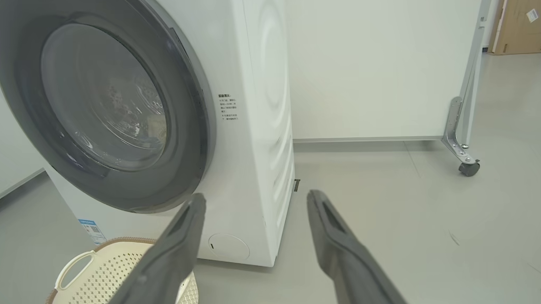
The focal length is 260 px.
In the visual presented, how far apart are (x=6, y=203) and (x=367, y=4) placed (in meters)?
1.781

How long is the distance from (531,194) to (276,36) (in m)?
0.908

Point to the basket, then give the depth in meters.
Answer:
(100, 281), 0.606 meters

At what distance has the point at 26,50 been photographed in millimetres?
471

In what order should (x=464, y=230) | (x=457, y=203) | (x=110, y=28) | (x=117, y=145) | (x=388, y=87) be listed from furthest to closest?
(x=388, y=87)
(x=457, y=203)
(x=464, y=230)
(x=117, y=145)
(x=110, y=28)

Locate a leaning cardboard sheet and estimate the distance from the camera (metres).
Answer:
(526,13), 2.183 metres

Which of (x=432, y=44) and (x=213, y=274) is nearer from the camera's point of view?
(x=213, y=274)

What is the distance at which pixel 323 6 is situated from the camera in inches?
36.04

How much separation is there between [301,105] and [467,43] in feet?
1.945

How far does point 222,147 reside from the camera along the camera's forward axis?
490 millimetres

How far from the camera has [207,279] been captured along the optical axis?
0.666 m

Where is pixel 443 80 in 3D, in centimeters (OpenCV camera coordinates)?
(62.1, -25.6, 97.5)

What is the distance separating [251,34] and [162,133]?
0.911 feet

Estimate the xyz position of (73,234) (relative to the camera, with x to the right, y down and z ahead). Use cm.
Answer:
(-72.0, 30.1, 90.0)

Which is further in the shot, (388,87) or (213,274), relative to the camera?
(388,87)

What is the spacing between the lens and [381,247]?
0.705 metres

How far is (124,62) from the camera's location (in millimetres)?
476

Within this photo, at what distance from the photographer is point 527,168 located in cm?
93.5

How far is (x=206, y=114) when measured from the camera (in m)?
0.437
